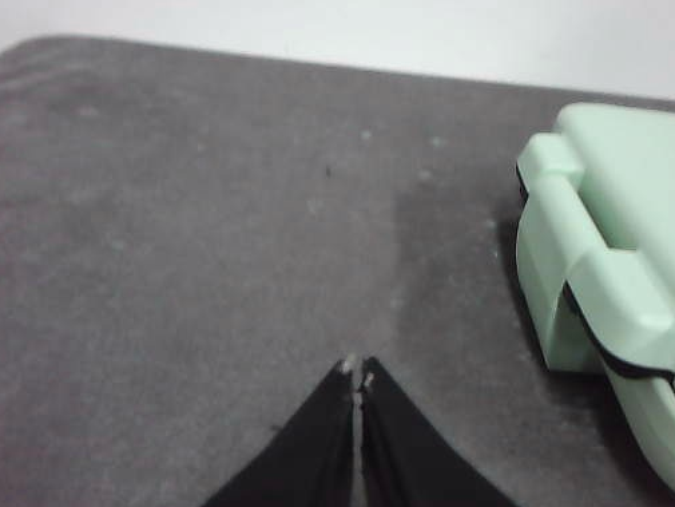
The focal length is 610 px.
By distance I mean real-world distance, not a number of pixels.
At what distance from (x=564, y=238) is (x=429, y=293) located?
9.1 centimetres

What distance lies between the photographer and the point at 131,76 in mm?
598

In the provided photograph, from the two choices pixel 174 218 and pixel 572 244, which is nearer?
pixel 572 244

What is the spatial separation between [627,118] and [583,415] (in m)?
0.19

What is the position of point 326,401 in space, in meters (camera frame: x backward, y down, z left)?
(-0.100, 0.024, 0.002)

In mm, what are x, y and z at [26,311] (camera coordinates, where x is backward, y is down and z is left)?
(-307, 28, 153)

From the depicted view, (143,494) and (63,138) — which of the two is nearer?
(143,494)

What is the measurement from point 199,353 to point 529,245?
175 millimetres

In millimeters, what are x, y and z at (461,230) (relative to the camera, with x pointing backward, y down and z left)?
(-402, -15, -83)

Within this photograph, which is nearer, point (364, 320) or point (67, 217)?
point (364, 320)

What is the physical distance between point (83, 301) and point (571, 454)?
0.797ft

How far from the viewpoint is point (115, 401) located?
0.26 m

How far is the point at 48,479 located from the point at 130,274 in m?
0.13

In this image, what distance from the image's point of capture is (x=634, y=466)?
255mm

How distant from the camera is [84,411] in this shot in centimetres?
25.9

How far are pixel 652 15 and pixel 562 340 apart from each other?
0.54 metres

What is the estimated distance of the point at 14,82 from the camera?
0.56 m

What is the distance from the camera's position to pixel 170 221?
385 millimetres

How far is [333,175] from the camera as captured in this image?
17.94 inches

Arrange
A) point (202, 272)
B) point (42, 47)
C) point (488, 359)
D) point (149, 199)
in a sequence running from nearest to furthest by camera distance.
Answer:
point (488, 359), point (202, 272), point (149, 199), point (42, 47)

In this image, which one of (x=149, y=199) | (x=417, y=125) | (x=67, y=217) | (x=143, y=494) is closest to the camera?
(x=143, y=494)

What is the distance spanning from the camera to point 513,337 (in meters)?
0.32

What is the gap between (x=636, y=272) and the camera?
235 mm
